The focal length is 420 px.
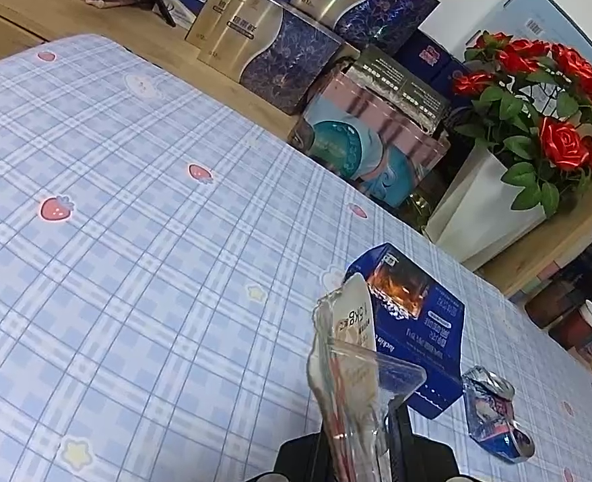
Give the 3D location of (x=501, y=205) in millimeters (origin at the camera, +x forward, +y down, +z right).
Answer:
(575, -61, 308)

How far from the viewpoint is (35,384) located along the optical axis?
0.18 metres

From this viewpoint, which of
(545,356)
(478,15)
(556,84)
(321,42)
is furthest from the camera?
(478,15)

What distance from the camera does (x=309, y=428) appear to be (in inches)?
10.22

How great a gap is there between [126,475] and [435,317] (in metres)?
0.33

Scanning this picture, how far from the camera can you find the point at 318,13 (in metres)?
0.66

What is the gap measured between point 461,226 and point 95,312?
0.56m

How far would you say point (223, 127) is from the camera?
50.2 cm

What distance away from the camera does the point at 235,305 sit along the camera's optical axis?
1.008ft

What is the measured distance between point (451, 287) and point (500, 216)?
6.03 inches

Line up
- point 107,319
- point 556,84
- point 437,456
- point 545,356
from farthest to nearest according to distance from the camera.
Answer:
point 545,356 > point 556,84 > point 107,319 > point 437,456

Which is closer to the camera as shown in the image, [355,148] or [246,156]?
[246,156]

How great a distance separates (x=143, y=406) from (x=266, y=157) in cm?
35.3

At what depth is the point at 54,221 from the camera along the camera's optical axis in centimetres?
26.5

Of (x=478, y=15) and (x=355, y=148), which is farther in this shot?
(x=478, y=15)

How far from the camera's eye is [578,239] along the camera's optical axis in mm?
589

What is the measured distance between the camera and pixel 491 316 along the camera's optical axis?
0.55 m

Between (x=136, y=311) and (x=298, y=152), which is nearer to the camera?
(x=136, y=311)

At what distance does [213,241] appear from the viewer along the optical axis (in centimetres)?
34.4

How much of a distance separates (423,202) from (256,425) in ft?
2.04

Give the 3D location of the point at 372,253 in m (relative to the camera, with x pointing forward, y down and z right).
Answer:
(0.414, 0.013, 0.077)

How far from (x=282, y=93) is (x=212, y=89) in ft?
0.43

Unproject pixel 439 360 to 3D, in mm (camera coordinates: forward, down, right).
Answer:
(364, 113, 135)
